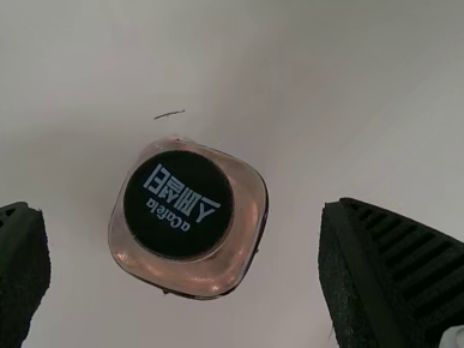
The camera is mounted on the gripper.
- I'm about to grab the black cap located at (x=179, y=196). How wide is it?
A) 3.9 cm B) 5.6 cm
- A)
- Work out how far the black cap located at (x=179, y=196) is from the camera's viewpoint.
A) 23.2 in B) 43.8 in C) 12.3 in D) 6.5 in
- D)
